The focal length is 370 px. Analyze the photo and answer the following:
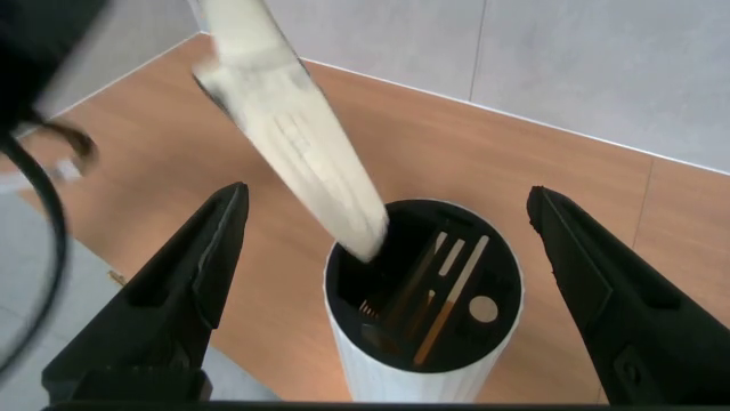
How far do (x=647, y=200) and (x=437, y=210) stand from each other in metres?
0.439

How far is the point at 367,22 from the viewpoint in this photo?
2.474ft

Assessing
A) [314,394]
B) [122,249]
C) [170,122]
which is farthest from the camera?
[170,122]

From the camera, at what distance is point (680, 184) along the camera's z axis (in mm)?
565

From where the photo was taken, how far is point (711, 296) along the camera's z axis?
0.454 m

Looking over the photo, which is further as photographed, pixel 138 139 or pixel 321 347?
pixel 138 139

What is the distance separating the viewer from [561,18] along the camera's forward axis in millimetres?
551

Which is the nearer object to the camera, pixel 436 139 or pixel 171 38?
pixel 436 139

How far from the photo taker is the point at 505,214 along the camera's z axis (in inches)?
22.11

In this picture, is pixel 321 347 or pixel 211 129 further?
pixel 211 129

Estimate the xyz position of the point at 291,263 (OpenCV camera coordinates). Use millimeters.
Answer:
(-104, 83, 541)

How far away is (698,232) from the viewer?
0.514 meters

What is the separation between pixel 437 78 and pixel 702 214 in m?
0.486

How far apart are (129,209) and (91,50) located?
448mm

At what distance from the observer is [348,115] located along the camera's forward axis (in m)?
0.774

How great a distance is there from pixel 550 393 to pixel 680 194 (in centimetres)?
38.3

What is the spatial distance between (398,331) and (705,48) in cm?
56.0

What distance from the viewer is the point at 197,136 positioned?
2.591 ft

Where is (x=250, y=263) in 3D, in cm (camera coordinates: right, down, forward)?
(-16.6, 8.4, 54.8)

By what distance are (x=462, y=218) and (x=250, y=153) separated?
0.535 m

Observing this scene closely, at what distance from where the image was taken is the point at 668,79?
52.9 cm

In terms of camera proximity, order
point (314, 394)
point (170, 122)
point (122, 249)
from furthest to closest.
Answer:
point (170, 122) > point (122, 249) > point (314, 394)

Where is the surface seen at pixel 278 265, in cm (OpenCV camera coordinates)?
(-12.2, 8.6, 54.0)
